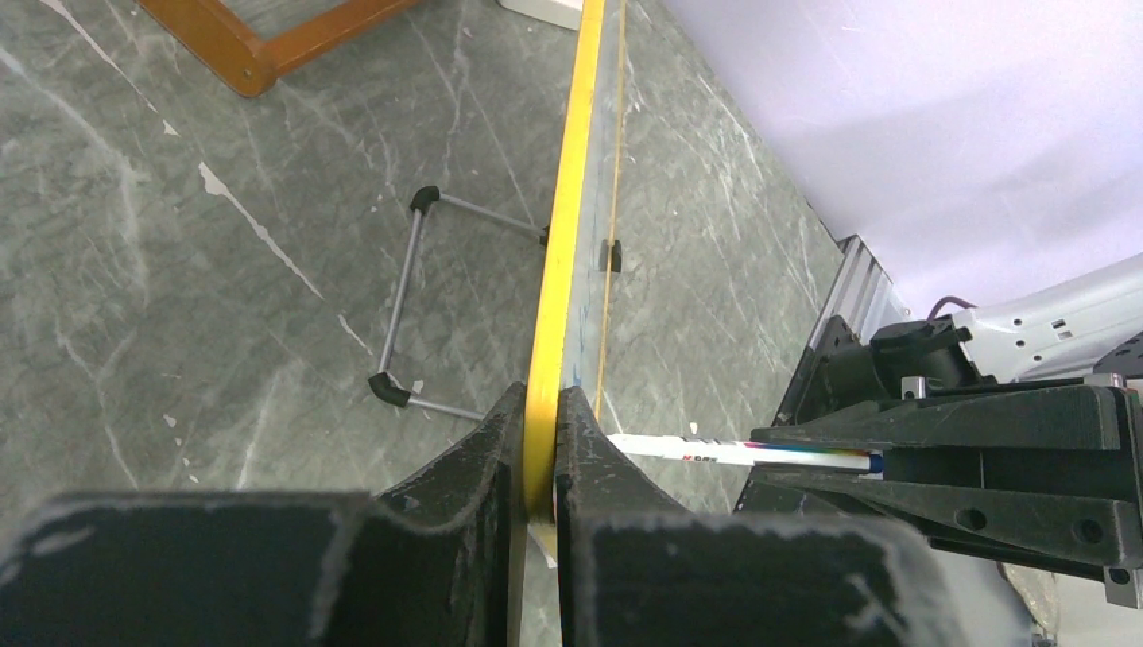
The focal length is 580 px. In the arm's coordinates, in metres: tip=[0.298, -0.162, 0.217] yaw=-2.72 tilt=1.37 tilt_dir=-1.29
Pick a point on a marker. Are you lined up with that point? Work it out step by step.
Marker: pixel (728, 452)
Spot straight below the gripper: (332, 498)
Gap right in the picture ≈ 0.120 m
Gap up in the picture ≈ 0.011 m
Picture right, in the arm's axes = (cos(yaw), sin(yaw)) = (cos(-2.72), sin(-2.72)) = (-0.912, -0.409)
Picture up, in the arm's axes = (-sin(yaw), cos(yaw)) = (0.409, -0.912)
Move = gap right × picture right + gap up × picture up = 0.120 × (-0.912, -0.409) + 0.011 × (0.409, -0.912) = (-0.105, -0.059) m
Goal = tip + move = (0.298, -0.162) + (-0.105, -0.059) = (0.193, -0.221) m
Length of the move = √((-0.105)² + (-0.059)²) = 0.120 m
Lined up (within 0.02 m)? 0.120 ≥ 0.02, so no
